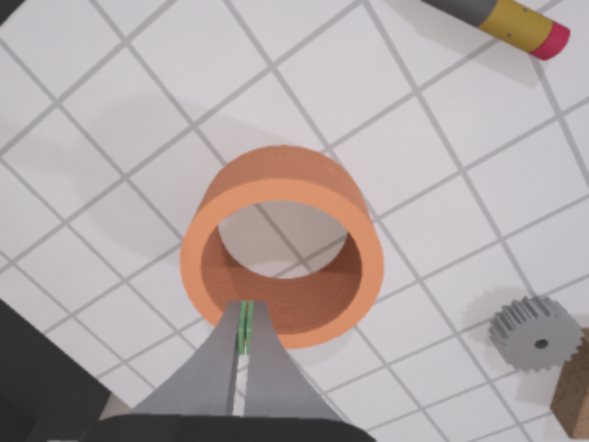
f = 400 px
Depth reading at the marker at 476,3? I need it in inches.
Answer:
7 in
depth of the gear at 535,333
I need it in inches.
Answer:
10 in
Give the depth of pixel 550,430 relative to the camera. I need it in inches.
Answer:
12 in
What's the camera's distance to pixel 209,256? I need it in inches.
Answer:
8 in
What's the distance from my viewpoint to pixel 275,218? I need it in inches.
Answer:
9 in
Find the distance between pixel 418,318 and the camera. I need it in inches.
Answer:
10 in
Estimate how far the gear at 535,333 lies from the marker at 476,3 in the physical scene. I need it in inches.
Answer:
7 in
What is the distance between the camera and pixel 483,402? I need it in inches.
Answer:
12 in
